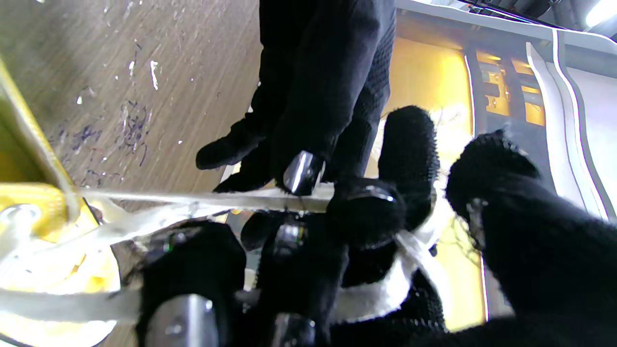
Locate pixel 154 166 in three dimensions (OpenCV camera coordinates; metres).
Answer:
(-0.175, -0.013, 0.303)

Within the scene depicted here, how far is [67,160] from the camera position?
0.619 ft

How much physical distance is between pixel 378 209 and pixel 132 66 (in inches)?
10.55

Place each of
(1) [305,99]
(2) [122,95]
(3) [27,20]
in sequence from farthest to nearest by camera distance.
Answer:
1. (2) [122,95]
2. (3) [27,20]
3. (1) [305,99]

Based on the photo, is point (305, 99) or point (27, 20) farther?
point (27, 20)

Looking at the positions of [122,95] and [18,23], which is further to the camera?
[122,95]

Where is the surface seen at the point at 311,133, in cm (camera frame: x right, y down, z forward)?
(0.2, -1.7, 10.2)

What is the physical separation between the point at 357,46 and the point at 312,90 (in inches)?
1.10

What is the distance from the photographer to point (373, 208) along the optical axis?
7.3 centimetres

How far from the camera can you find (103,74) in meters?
0.21

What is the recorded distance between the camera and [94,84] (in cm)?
20.0

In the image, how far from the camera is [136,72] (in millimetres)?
246

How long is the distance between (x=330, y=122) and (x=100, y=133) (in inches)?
8.33

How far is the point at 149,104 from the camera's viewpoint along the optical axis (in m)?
0.27

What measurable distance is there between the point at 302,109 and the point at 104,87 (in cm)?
20.0

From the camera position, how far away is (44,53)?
158 mm

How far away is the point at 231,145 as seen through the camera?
0.18 meters

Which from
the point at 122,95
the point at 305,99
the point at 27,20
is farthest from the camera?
the point at 122,95

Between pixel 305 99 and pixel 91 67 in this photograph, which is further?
pixel 91 67

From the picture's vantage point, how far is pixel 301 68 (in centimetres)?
11.1

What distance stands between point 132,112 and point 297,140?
226mm

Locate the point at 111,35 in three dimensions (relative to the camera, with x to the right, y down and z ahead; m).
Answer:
(-0.157, -0.115, 0.209)

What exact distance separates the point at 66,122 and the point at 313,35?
186 millimetres
